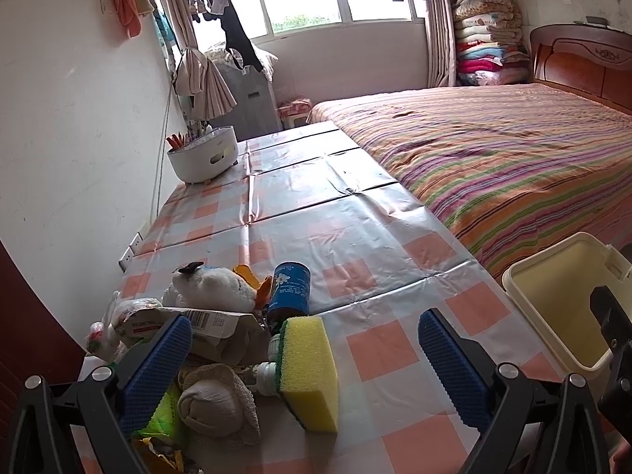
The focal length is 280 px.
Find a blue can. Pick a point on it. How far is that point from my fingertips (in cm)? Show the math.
Where the fingertips would meet: pixel (304, 305), depth ≈ 13.1 cm
Blue can: pixel (290, 288), depth ≈ 29.0 cm
Ahead = object depth - fingertip depth = 29.0 - 13.1 = 15.9 cm
Right of the fingertips ≈ -1.4 cm
Down from the fingertips ≈ 2.5 cm
Total distance = √(ahead² + right² + down²) = √(15.9² + (-1.4)² + 2.5²) = 16.2 cm
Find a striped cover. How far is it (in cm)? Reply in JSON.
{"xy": [517, 167], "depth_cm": 45.7}
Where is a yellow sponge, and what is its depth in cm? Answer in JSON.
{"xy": [306, 368], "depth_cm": 15.8}
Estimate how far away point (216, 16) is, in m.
1.470
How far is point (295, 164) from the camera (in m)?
0.732
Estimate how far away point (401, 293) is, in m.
0.302
